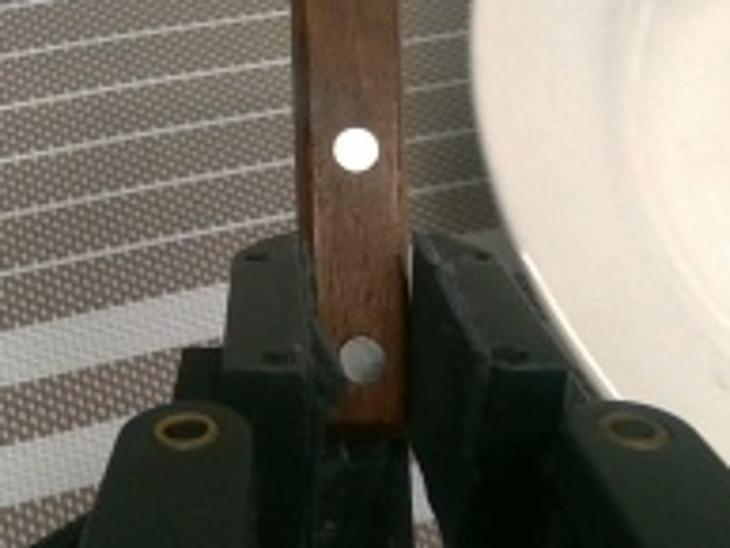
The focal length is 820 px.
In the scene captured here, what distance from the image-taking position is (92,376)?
0.520 feet

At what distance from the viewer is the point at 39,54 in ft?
0.595

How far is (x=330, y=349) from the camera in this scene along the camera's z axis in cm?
9.7

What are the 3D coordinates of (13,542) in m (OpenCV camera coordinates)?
(-0.065, 0.050, 0.144)

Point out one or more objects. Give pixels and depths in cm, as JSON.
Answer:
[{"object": "wooden-handled table knife", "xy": [346, 164], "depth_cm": 9.6}, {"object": "grey-and-white striped woven placemat", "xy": [1, 164], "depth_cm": 17.0}]

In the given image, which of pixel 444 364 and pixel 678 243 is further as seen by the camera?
pixel 678 243

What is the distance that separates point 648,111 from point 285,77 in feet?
0.270

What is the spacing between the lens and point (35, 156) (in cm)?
17.3

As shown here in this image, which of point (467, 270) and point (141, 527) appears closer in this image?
point (141, 527)

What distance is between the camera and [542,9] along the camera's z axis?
0.563 feet

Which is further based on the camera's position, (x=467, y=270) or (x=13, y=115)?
(x=13, y=115)

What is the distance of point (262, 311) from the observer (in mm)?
85

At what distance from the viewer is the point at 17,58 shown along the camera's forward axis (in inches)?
7.09

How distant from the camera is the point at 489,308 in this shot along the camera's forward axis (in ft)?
0.286

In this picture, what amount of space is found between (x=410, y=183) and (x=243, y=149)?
0.038 meters

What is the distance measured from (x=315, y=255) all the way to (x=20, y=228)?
0.096 metres

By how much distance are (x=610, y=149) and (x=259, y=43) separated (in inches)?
3.26

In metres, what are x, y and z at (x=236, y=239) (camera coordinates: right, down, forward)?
(-0.028, -0.007, 0.176)
